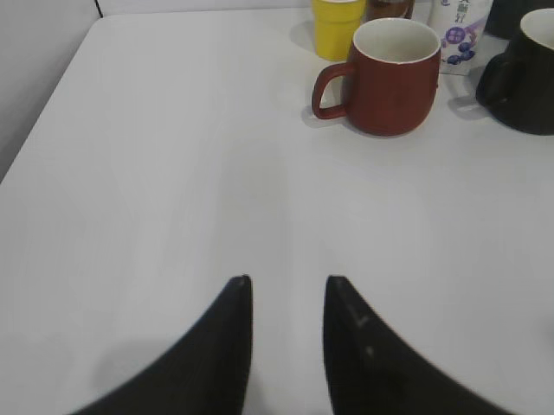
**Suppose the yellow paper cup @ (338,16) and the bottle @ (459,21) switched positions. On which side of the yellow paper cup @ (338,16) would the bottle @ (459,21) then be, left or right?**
left

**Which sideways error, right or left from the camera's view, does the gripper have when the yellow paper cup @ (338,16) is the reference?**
left

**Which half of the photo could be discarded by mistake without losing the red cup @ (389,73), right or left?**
left

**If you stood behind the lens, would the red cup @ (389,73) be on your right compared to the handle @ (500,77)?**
no

